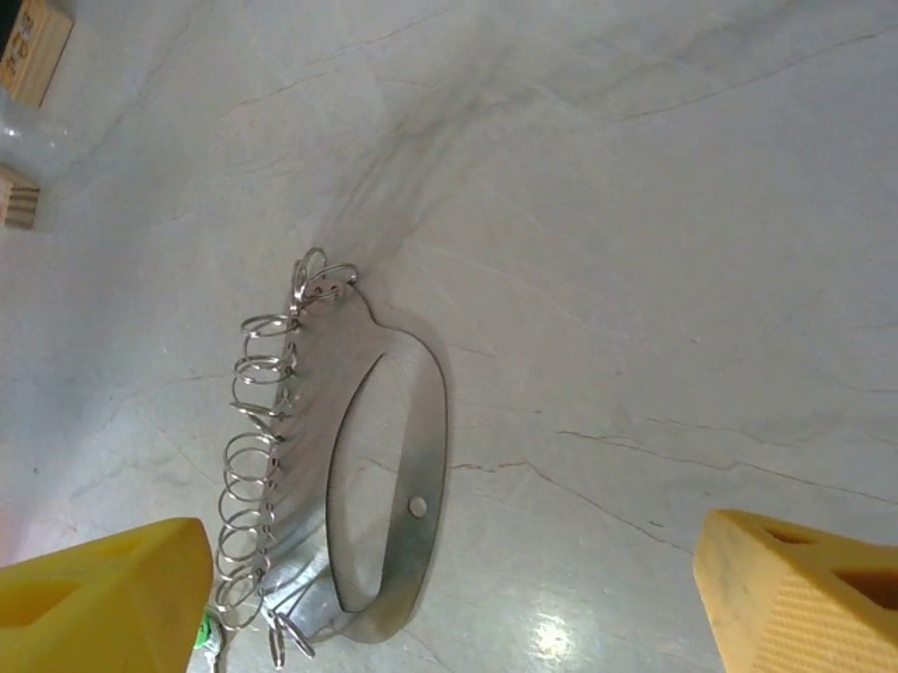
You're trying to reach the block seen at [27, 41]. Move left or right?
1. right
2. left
2.
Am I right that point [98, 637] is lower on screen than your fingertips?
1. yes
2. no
1.
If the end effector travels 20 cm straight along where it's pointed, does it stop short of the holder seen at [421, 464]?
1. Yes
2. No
2.
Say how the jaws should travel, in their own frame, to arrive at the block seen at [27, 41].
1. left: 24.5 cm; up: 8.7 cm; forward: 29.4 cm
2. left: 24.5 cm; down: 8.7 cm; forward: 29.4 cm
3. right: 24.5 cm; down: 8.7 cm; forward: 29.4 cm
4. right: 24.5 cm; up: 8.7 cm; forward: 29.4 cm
1.
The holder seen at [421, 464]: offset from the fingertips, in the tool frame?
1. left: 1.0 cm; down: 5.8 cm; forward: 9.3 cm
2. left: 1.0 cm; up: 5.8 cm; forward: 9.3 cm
1.
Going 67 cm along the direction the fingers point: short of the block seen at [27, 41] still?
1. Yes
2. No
2.
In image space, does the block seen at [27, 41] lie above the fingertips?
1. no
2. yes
2.
